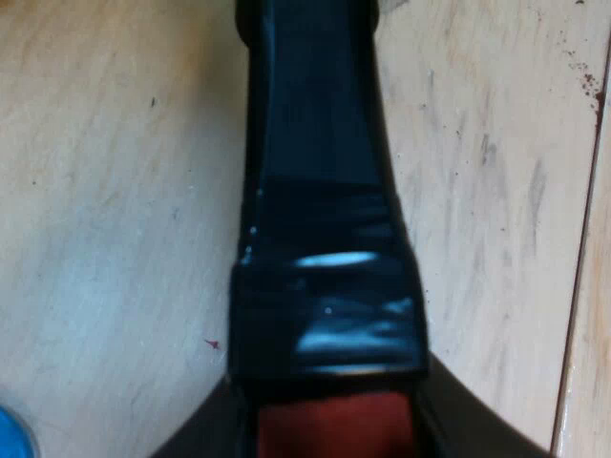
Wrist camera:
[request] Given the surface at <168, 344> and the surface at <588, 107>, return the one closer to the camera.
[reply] surface at <168, 344>
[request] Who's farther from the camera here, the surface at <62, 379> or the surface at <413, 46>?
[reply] surface at <413, 46>
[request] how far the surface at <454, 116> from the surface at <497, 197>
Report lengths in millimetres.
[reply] 37
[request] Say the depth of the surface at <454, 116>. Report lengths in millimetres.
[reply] 236
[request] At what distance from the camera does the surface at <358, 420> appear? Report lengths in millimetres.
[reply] 84
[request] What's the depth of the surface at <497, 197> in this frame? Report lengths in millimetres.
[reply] 228
